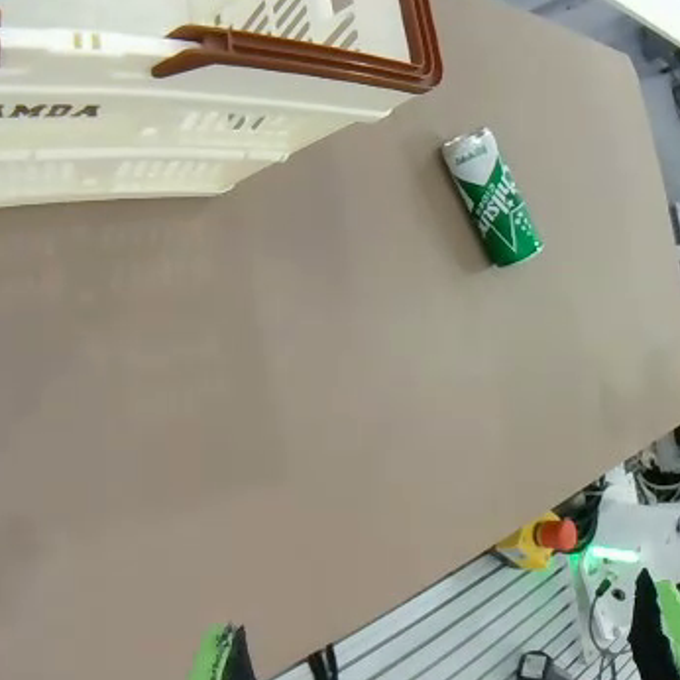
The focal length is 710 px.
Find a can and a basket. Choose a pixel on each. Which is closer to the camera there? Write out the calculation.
Can: at (480, 170), depth: about 70.3 cm
Basket: at (177, 40), depth: about 24.3 cm
Comparison: 24.3 < 70.3
Closer: basket
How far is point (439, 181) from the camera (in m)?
0.762
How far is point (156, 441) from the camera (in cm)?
46.3
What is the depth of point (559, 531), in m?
0.877
